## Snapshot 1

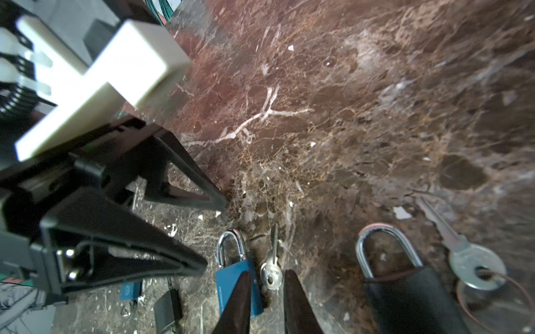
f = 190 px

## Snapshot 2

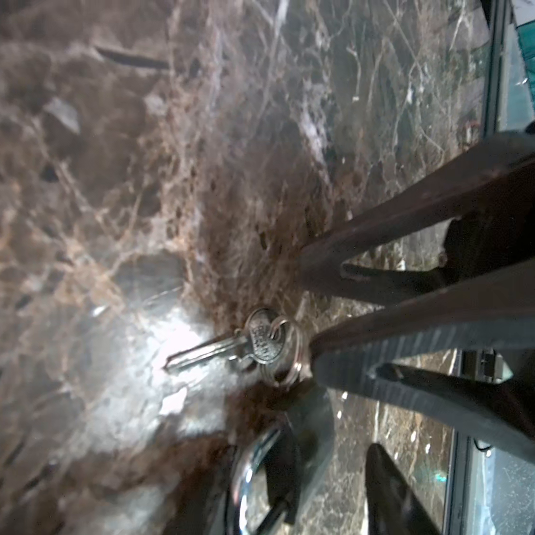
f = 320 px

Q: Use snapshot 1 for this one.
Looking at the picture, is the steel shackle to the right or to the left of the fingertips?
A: Right.
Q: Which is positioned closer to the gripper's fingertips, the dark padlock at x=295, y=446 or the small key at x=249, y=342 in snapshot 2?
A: The dark padlock.
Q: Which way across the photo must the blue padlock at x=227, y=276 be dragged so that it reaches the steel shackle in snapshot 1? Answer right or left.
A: Right.
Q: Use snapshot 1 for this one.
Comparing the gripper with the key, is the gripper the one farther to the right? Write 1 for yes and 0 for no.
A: 0
